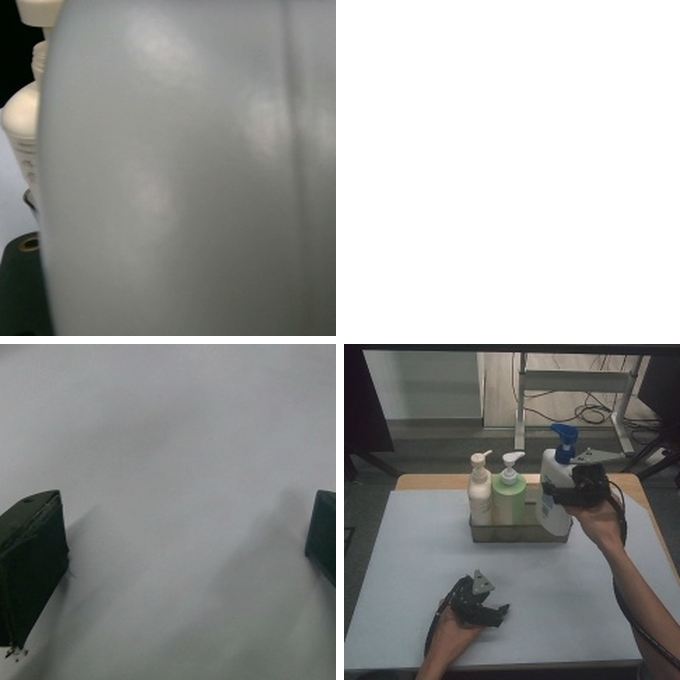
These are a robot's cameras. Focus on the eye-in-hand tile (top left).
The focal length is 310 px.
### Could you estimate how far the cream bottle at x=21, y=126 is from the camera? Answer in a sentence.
From the lens, the cream bottle at x=21, y=126 is about 8.4 inches away.

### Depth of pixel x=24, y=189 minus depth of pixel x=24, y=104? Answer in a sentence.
Depth-wise, pixel x=24, y=189 exceeds pixel x=24, y=104 by 7.0 inches.

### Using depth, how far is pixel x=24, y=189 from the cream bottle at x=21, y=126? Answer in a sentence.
As the crow flies, pixel x=24, y=189 to the cream bottle at x=21, y=126 is 8.2 inches.

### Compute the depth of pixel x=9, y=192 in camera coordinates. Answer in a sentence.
Pixel x=9, y=192 is at a depth of 15.4 inches.

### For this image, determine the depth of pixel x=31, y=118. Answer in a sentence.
Seen from the camera, pixel x=31, y=118 lies at a depth of 8.4 inches.

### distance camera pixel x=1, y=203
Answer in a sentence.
From where the picture was taken, pixel x=1, y=203 is about 14.9 inches away.

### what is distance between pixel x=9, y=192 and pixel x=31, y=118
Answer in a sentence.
Measured in 3D, the distance from pixel x=9, y=192 to pixel x=31, y=118 is 8.6 inches.

